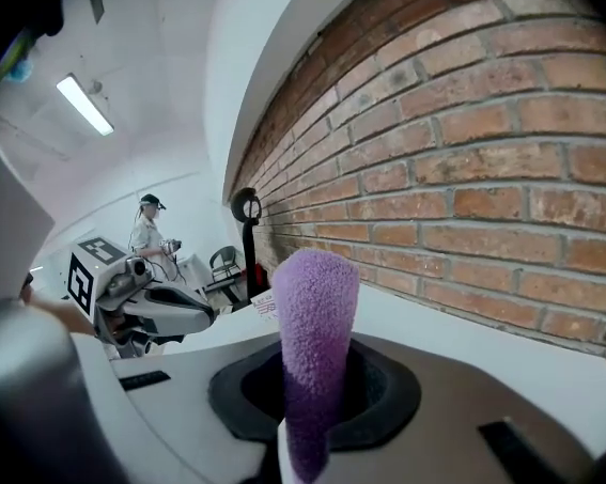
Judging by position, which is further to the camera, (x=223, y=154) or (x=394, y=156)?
(x=223, y=154)

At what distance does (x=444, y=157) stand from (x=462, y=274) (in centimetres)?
20.3

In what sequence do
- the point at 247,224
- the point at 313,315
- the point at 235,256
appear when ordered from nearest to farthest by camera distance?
the point at 313,315 → the point at 247,224 → the point at 235,256

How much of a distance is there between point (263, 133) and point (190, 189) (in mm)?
2719

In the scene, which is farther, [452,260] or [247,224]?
[247,224]

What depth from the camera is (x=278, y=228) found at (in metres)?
0.93

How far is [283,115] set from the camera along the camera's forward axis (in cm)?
52.8

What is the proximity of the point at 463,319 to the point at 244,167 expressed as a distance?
4.843ft

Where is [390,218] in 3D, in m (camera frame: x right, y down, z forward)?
(0.185, -0.052, 0.313)

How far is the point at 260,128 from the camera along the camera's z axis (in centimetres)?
74.1

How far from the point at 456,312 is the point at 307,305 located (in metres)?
0.36

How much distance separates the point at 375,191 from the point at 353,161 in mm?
93

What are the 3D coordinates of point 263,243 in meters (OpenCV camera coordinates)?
(-0.340, 0.008, 1.376)

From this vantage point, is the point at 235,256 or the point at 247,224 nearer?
the point at 247,224

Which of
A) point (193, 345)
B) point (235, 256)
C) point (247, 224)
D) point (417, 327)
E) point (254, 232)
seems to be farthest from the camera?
point (235, 256)

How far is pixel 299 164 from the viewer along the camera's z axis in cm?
54.6

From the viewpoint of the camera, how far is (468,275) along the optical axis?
19.5cm

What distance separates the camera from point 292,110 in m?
0.48

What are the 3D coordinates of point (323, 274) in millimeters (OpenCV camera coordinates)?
(9, 14, 69)

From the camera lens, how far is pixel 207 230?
112.12 inches

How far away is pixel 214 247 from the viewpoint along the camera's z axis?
2920 millimetres

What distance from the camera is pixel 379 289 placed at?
396 mm

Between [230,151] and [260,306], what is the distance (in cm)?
89.3
